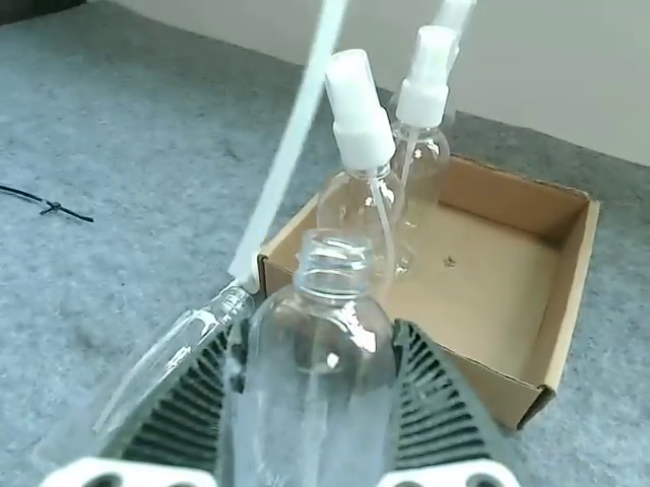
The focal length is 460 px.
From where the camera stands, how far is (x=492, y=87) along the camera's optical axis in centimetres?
43.2

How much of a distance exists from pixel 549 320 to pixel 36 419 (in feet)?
0.849

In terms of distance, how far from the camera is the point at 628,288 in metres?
0.290

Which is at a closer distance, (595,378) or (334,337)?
(334,337)

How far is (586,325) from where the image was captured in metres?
0.268

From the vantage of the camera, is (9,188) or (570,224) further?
(9,188)

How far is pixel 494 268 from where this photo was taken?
29.6 centimetres

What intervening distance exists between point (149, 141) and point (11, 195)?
11.0cm

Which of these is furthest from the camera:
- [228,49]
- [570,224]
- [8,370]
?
[228,49]

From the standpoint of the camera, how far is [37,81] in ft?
1.512

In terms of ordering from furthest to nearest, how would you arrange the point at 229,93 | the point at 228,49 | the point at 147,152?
the point at 228,49, the point at 229,93, the point at 147,152

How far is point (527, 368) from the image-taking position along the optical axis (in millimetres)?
239

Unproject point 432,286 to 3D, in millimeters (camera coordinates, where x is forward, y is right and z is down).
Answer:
(282, 59, 26)

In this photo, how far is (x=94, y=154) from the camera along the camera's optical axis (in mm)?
372

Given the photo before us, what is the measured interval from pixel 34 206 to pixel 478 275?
1.009 ft

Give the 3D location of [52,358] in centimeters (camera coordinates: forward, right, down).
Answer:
(23.5, -14.6, 5.9)

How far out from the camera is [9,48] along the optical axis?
0.521 meters

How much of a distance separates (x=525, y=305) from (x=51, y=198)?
1.082ft

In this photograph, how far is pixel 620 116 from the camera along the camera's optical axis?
390 mm

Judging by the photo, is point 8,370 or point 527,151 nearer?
point 8,370

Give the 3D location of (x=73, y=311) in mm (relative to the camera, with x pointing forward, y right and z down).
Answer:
(257, -147, 38)

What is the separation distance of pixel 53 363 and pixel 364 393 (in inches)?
7.85
